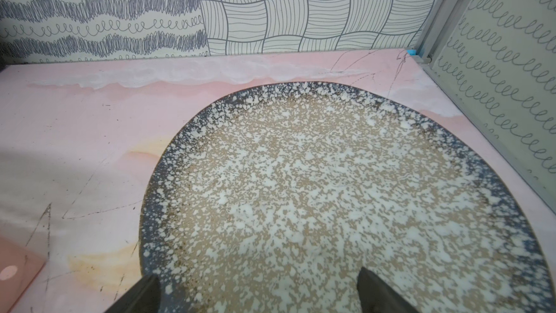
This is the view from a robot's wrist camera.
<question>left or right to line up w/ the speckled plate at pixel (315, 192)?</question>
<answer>right</answer>
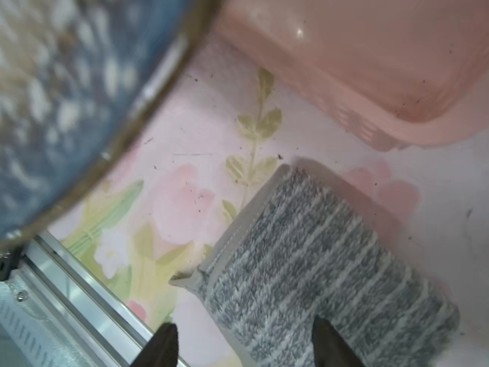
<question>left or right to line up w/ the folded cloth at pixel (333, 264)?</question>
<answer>right</answer>
